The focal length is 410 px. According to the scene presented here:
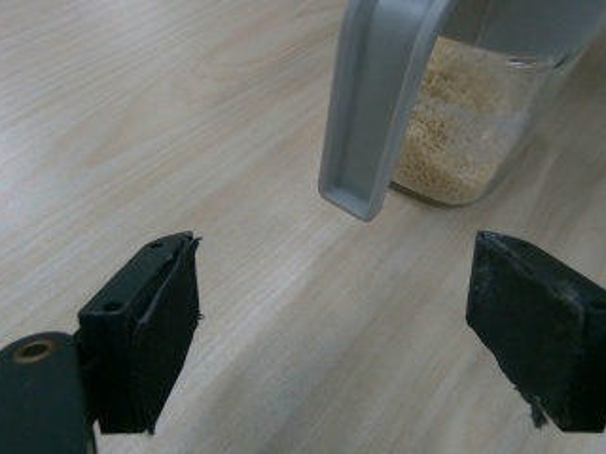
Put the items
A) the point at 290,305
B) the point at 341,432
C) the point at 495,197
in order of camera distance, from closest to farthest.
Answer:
the point at 341,432, the point at 290,305, the point at 495,197

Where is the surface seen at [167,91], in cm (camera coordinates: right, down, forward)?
(-6.9, -6.9, 20.9)

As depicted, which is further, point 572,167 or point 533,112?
point 572,167

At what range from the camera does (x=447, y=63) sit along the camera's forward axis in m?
0.124

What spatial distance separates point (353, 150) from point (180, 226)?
0.075 m

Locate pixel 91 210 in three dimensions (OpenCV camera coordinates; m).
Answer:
(-0.084, -0.006, 0.162)

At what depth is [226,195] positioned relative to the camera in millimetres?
169

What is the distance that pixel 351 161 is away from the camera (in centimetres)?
12.7

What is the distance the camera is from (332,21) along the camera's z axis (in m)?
0.257

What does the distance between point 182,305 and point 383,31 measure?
3.07 inches

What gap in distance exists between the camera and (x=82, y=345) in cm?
6.5

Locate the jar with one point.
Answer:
(468, 122)

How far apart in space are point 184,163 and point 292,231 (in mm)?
59

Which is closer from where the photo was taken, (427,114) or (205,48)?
(427,114)

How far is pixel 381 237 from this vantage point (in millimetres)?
160

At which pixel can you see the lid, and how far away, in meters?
[377,93], 0.106 meters

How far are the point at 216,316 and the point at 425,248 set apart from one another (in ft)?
0.266

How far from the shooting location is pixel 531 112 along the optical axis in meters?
0.134

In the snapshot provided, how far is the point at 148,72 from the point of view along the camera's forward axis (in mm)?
218
